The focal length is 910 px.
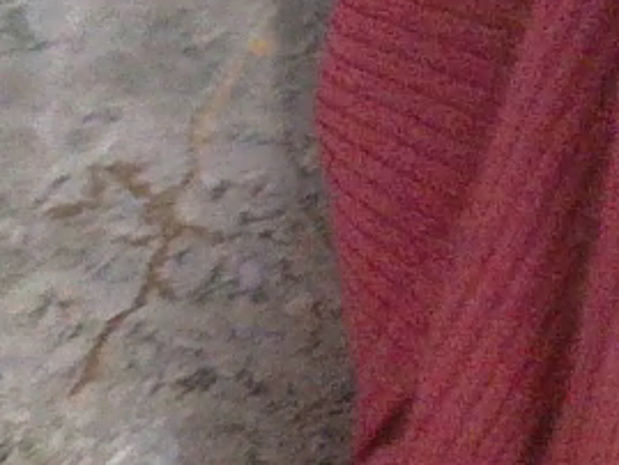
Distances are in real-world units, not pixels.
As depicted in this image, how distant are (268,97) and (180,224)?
0.041 ft

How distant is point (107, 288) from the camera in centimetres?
7.6

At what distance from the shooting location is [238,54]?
0.239 ft

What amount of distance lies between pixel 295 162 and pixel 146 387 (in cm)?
2.4

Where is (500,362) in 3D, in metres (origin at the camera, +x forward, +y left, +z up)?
(0.069, -0.015, -0.010)

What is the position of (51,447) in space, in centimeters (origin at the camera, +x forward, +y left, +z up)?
(8.0, 2.3, -1.9)

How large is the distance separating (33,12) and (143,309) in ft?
0.08

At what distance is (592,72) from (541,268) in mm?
14

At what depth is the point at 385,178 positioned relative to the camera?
0.07 meters

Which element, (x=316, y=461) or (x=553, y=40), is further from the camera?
(x=316, y=461)

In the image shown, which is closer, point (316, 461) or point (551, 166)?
point (551, 166)

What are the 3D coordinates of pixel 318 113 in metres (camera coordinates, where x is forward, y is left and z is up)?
(0.074, -0.001, 0.009)

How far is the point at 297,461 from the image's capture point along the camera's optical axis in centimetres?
8.6

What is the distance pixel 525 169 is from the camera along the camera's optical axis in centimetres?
6.7

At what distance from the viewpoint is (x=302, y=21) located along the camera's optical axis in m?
0.07

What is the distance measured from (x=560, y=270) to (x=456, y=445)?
0.02m

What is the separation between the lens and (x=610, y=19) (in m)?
0.06

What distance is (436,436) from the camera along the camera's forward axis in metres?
0.07

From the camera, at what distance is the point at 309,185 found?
0.08 metres
